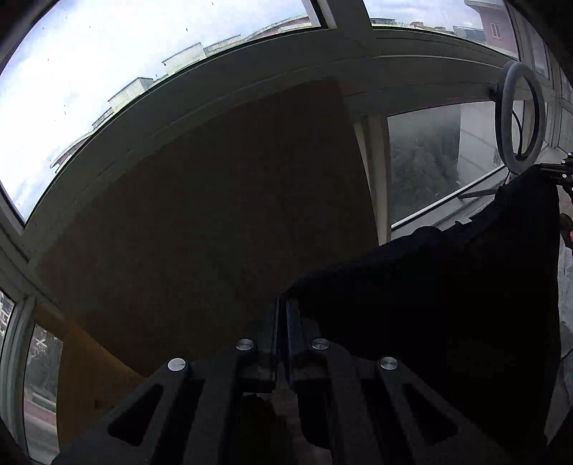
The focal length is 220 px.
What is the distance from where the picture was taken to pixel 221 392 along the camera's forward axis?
0.053 meters

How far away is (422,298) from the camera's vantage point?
0.120 metres

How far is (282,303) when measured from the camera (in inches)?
4.46

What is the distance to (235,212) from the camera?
0.729 ft

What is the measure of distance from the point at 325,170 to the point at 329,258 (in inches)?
4.34

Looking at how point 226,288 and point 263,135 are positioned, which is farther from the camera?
point 226,288

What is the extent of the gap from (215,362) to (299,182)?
0.601ft

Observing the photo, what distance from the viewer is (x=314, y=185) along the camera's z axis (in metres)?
0.217

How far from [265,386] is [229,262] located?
0.198 m

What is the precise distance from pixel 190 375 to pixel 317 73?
9.62 inches

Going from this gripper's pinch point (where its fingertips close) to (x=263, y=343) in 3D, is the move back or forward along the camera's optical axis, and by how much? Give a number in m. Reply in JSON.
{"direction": "back", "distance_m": 0.048}

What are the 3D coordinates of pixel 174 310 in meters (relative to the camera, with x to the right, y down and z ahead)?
(-0.164, 0.105, 0.287)

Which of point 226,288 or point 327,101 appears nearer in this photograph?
point 327,101

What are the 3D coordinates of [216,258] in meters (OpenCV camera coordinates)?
(-0.079, 0.021, 0.249)

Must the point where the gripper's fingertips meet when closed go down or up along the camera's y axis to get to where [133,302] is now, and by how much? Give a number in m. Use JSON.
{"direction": "down", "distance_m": 0.060}

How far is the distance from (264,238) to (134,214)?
15.4 centimetres

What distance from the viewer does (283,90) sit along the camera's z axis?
0.545 ft

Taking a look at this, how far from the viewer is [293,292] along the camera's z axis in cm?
11.8

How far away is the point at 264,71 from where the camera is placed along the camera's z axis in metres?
0.165

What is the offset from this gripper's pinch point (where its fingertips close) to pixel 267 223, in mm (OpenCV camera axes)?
(-17, -53, 102)

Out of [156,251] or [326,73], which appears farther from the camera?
[156,251]

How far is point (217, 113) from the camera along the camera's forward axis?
0.559 feet

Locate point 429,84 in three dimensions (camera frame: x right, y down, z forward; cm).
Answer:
(19.3, -20.5, 18.5)

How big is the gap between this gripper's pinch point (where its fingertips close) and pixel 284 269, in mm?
139

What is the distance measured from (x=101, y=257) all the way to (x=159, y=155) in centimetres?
17.3
